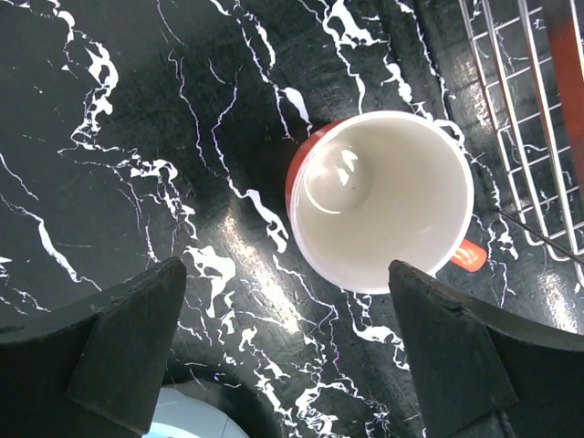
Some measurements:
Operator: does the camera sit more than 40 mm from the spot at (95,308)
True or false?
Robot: true
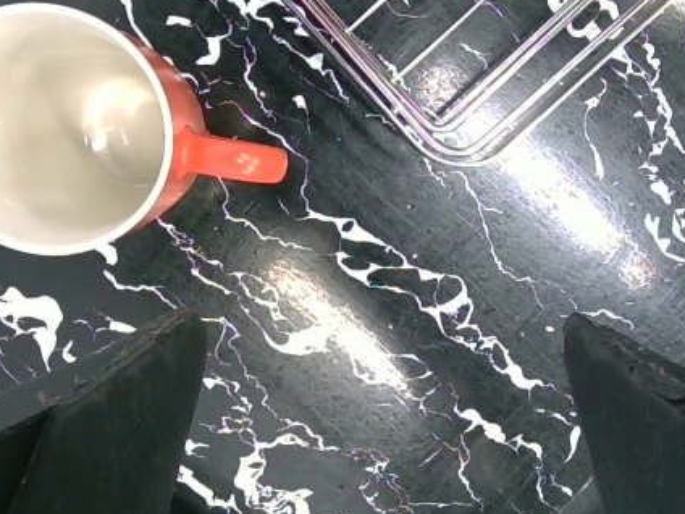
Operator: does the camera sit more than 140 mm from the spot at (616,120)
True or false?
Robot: true
